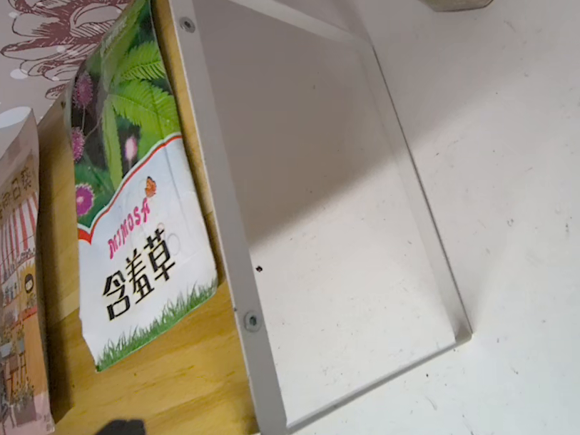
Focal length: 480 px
- distance from camera to point (123, 322): 0.240 m
- point (429, 242)/point (531, 119) closer to camera: Point (531, 119)
- point (123, 322) to point (429, 242) dist: 0.181 m
- measured distance point (531, 119) to point (496, 253): 0.077 m
- point (123, 198) depth estimate: 0.241 m
- camera range to point (496, 253): 0.275 m
- point (561, 192) depth value: 0.247 m
- estimated depth of point (87, 202): 0.270 m
